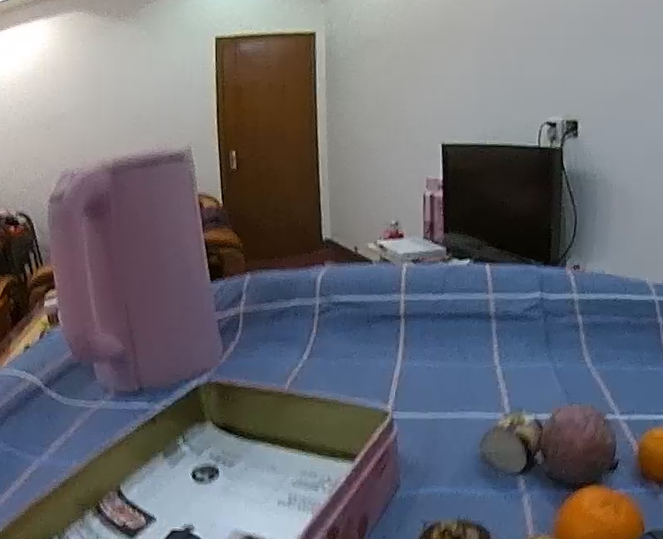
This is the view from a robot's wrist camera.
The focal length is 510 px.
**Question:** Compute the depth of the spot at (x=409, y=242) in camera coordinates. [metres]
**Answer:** Approximately 2.477 m

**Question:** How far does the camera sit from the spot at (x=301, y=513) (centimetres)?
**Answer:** Approximately 26.1 cm

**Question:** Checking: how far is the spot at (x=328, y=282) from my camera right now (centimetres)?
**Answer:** Approximately 54.7 cm

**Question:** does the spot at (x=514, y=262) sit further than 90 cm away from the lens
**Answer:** Yes

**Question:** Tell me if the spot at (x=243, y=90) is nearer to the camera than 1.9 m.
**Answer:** No

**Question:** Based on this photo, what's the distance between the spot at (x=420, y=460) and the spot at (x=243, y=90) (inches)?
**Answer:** Approximately 173.9 in

